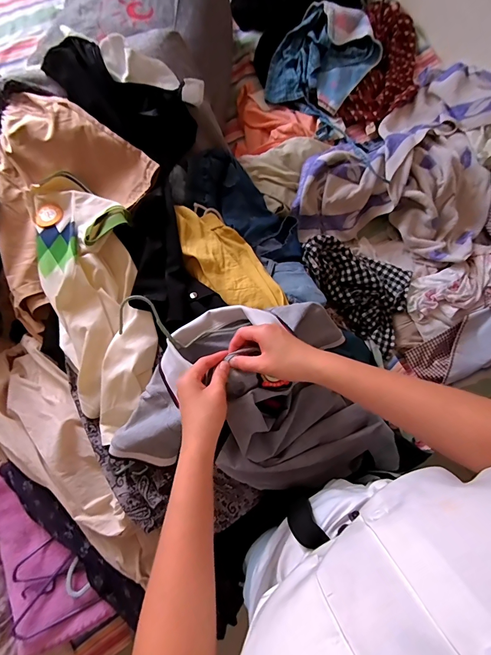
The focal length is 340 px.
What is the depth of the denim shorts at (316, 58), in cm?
96.4
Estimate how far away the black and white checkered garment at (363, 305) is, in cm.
81.8
